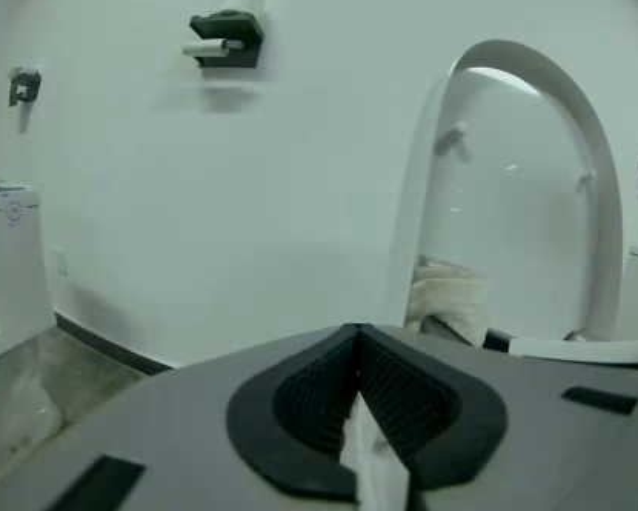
Order the point at (365, 222) and the cloth seen at (451, 296) by distance to the camera: which is closest? Tell me briefly.
Pretty sure it's the cloth seen at (451, 296).
Camera-to-point at (380, 194) range? Tell me briefly.
The point at (380, 194) sits about 519 millimeters away.
Need depth of the lid seen at (520, 208) from the camera. Tell me briefly.
Looks like 231 millimeters.
How far from the camera would you say the point at (332, 33) is? Tell me briefly.
The depth is 412 millimeters.
quick check: the point at (315, 256) or the point at (514, 154) closer to cam? Tell me briefly.
Should be the point at (514, 154).
Using depth, how far is the lid seen at (520, 208) from the point at (332, 33)? Tell me briefly.
572 millimeters or so.
Length of the straight line joining the cloth seen at (451, 296) and the point at (323, 6)? Tell me briefly.
approx 701 millimeters
Find which of the point at (191, 307) and the point at (323, 6) lies farther from the camera. Tell me briefly.
the point at (191, 307)
